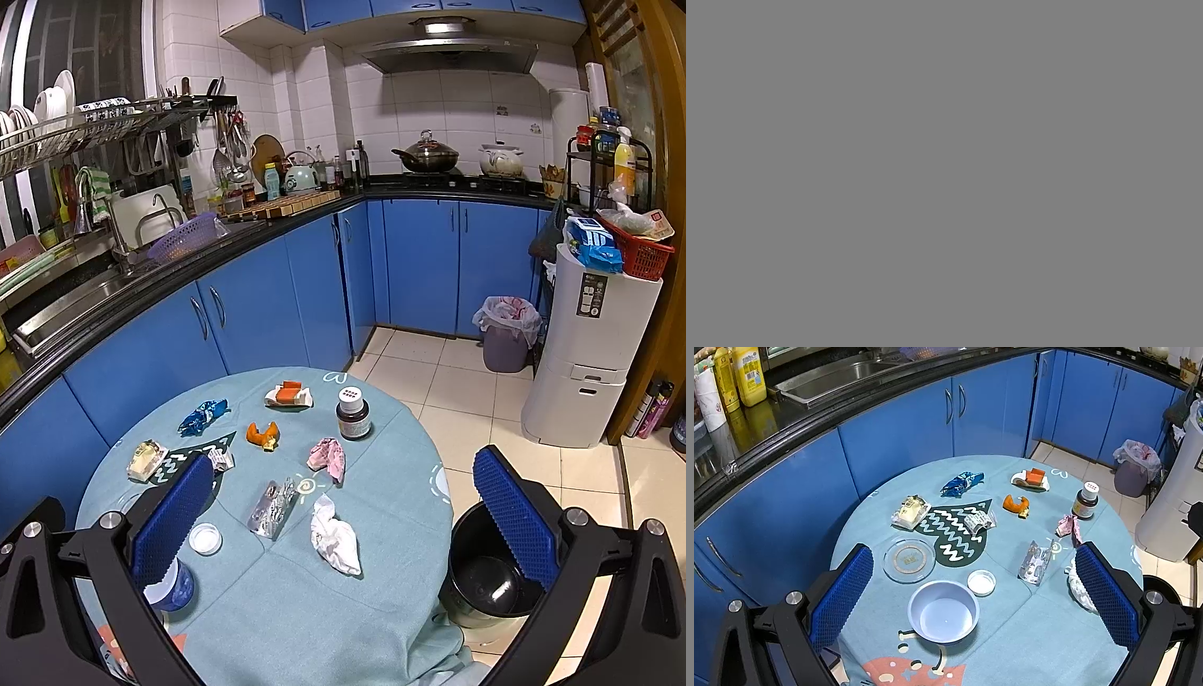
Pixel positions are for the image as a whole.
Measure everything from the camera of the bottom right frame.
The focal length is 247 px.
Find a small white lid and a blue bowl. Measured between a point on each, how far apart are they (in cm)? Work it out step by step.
Small white lid: at (980, 582), depth ~ 34.5 cm
Blue bowl: at (943, 610), depth ~ 29.7 cm
Gap across the image ~ 5.7 cm
Depth gap = 34.5 - 29.7 = 4.8 cm
Total distance = sqrt(gap across the image**2 + depth gap**2) = sqrt(5.7**2 + 4.8**2) = 7.5 cm
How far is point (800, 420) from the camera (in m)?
0.369
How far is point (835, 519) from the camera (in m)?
0.493
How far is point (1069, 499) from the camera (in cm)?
49.4
